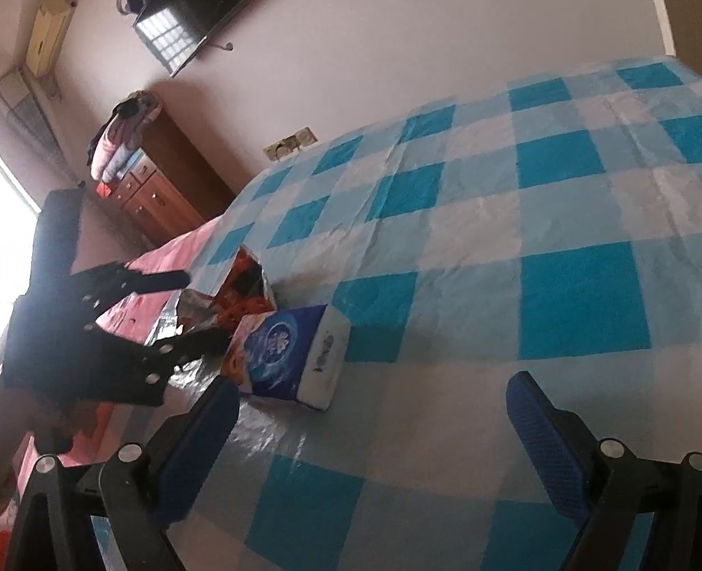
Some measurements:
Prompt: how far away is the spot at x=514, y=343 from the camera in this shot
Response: ~5.1 in.

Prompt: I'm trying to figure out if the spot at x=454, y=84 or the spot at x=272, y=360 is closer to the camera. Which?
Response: The spot at x=272, y=360.

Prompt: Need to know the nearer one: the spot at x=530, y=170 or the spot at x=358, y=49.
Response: The spot at x=530, y=170.

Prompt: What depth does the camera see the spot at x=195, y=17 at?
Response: ~42.5 in.

